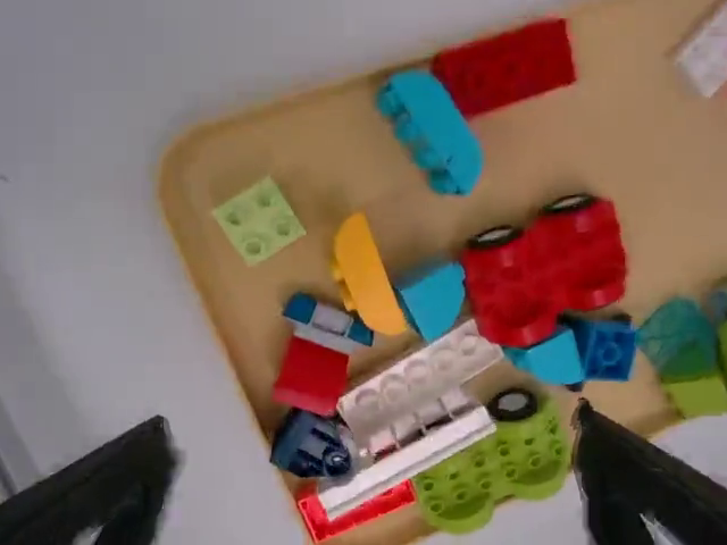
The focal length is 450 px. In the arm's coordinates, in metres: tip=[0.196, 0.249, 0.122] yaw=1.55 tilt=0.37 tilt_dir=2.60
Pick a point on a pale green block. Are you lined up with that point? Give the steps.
Pale green block: at (259, 221)
Going straight down, the gripper lands at: (323, 305)
Offset right in the image: about -0.030 m
Offset up in the image: about 0.043 m
Image right, in the arm's axes = (cos(yaw), sin(yaw)) = (cos(1.55), sin(1.55)) = (0.021, 1.000)
Image up, in the arm's axes = (-sin(yaw), cos(yaw)) = (-1.000, 0.021)
Move = offset right * image right + offset up * image up = -0.030 * (0.021, 1.000) + 0.043 * (-1.000, 0.021) = (-0.044, -0.029) m
Goal = tip + move = (0.196, 0.249) + (-0.044, -0.029) = (0.152, 0.220) m
Distance to move = sqrt((-0.044)^2 + (-0.029)^2) = 0.053 m
Lined up (within 0.02 m)? 0.053 >= 0.02, so no
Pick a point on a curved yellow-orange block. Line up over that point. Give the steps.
Curved yellow-orange block: at (366, 274)
Going straight down, the gripper lands at: (323, 305)
Offset right in the image: about 0.020 m
Offset up in the image: about 0.018 m
Image right, in the arm's axes = (cos(yaw), sin(yaw)) = (cos(1.55), sin(1.55)) = (0.021, 1.000)
Image up, in the arm's axes = (-sin(yaw), cos(yaw)) = (-1.000, 0.021)
Move = offset right * image right + offset up * image up = 0.020 * (0.021, 1.000) + 0.018 * (-1.000, 0.021) = (-0.018, 0.020) m
Goal = tip + move = (0.196, 0.249) + (-0.018, 0.020) = (0.178, 0.269) m
Distance to move = sqrt((-0.018)^2 + 0.020^2) = 0.027 m
Already lined up (within 0.02 m)? 0.027 >= 0.02, so no
